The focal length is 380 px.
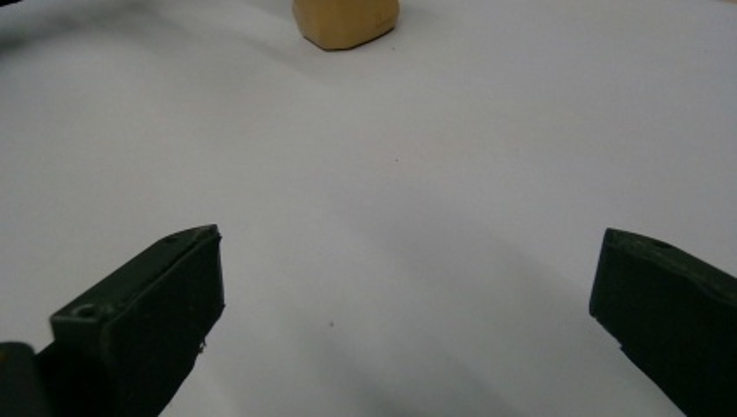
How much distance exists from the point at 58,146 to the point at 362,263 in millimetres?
235

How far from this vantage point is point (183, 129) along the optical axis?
0.251 metres

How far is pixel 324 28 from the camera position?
281 mm

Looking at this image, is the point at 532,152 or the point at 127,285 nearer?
the point at 127,285

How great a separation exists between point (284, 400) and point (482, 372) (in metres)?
0.070

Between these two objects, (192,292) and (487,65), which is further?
(487,65)

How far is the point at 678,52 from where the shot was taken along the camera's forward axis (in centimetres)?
24.7

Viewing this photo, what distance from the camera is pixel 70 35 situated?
0.383 m

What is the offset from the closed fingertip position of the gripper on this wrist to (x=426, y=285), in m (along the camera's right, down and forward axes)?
(0.016, 0.023, 0.044)

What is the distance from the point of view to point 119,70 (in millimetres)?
320

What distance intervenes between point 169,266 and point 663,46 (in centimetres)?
32.5

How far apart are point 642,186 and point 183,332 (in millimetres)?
199

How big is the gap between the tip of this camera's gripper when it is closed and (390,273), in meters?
0.053

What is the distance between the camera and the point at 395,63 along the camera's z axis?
27.6cm

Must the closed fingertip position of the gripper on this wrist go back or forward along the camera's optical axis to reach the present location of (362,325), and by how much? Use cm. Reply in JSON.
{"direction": "forward", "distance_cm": 3.5}

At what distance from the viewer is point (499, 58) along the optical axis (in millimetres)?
267

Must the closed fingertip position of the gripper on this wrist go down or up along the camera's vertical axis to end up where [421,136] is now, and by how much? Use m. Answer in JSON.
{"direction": "up", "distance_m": 0.051}

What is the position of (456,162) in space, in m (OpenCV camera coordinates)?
(0.048, -0.025, 0.201)

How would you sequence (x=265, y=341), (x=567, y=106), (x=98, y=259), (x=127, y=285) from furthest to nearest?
(x=567, y=106)
(x=98, y=259)
(x=265, y=341)
(x=127, y=285)

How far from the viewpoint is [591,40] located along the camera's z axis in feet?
0.882

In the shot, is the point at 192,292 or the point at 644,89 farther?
the point at 644,89

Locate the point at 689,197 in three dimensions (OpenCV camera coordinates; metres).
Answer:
(0.146, -0.006, 0.170)

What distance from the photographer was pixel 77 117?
10.88 inches

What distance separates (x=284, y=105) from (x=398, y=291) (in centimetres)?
16.1

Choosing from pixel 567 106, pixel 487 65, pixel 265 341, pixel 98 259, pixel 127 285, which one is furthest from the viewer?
pixel 487 65

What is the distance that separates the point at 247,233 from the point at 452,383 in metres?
0.115

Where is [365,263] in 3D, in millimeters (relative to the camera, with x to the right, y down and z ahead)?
(-1, 23, 166)
